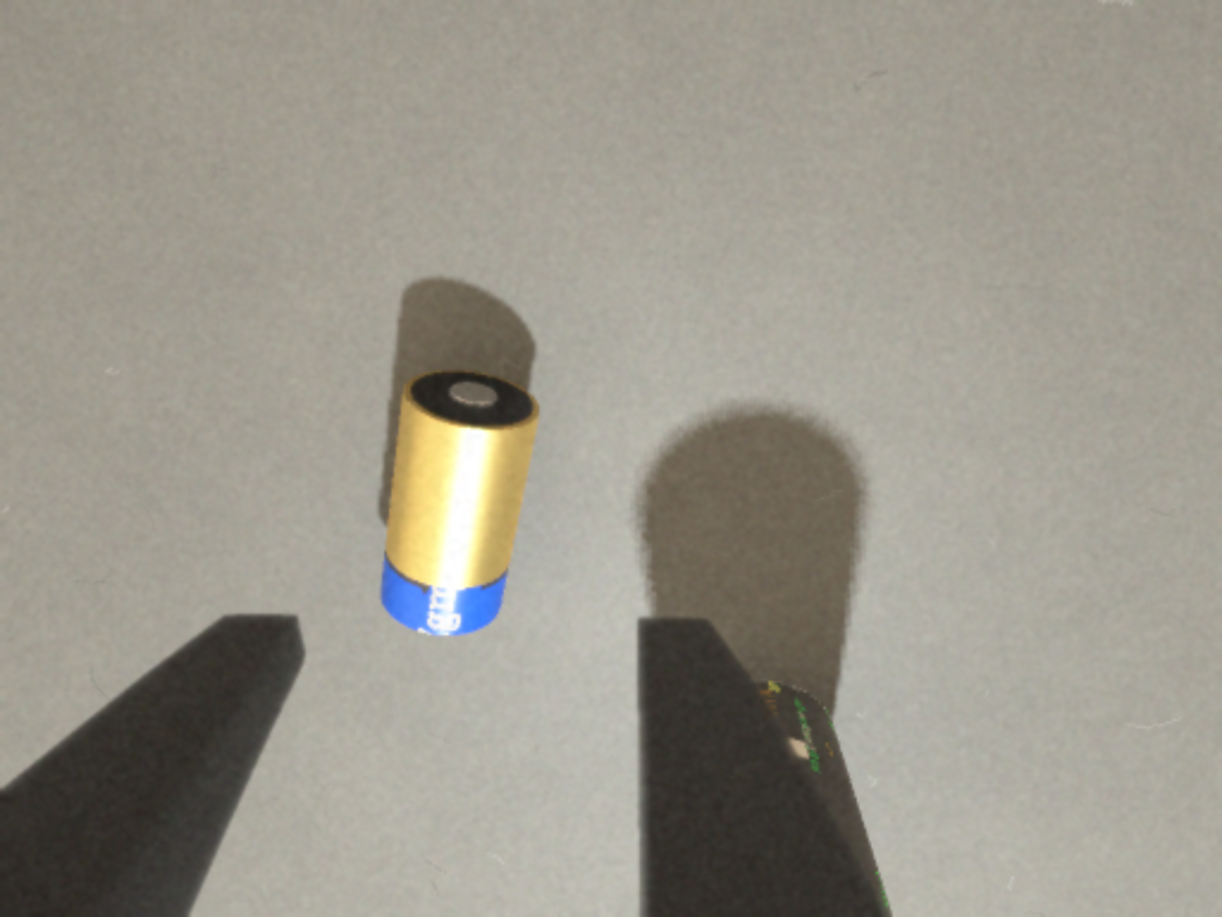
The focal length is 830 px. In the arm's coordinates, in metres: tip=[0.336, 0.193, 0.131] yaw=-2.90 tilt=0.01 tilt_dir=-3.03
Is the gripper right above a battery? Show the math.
Battery: at (457, 500)
Spot straight below the gripper: (549, 301)
Error right in the picture: about -0.021 m
Error up in the picture: about -0.038 m
Picture right, in the arm's axes = (cos(yaw), sin(yaw)) = (cos(-2.90), sin(-2.90)) = (-0.971, -0.239)
Picture up, in the arm's axes = (-sin(yaw), cos(yaw)) = (0.239, -0.971)
Move = error right * picture right + error up * picture up = -0.021 * (-0.971, -0.239) + (-0.038) * (0.239, -0.971) = (0.011, 0.042) m
Goal = tip + move = (0.336, 0.193) + (0.011, 0.042) = (0.347, 0.235) m
Length of the move = sqrt(0.011^2 + 0.042^2) = 0.043 m
Lined up (within 0.02 m)? 0.043 >= 0.02, so no
